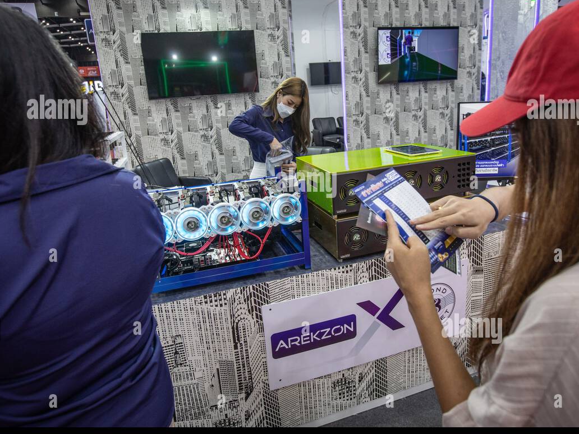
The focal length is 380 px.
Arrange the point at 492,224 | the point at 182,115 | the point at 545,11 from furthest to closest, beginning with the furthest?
the point at 545,11
the point at 182,115
the point at 492,224

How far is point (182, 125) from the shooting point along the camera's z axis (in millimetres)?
4749

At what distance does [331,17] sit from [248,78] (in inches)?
150

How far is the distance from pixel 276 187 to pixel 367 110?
165 inches

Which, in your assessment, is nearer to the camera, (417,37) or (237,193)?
(237,193)

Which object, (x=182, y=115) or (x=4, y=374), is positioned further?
(x=182, y=115)

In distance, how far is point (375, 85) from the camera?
5.25 m

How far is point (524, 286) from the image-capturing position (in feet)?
2.02

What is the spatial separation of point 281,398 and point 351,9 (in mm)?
4853

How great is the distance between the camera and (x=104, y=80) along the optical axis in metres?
4.38

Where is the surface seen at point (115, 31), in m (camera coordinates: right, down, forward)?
(-1.93, -2.08, 4.30)

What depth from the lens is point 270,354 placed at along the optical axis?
1578 mm

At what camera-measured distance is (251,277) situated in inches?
59.6

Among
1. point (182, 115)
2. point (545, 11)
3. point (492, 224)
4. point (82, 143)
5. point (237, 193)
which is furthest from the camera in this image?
point (545, 11)

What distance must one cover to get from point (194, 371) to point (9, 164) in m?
1.14

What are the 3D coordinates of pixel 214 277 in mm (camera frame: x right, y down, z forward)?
(-279, 225, 1450)

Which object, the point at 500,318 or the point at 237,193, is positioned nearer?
the point at 500,318

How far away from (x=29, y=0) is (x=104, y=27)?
7.76 metres

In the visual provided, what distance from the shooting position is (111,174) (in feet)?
2.44

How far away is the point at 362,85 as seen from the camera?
5191 millimetres

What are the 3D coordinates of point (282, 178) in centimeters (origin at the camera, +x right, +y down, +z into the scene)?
(-3, -15, 151)

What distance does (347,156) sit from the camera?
1.72 m

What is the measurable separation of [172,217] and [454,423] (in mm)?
1055
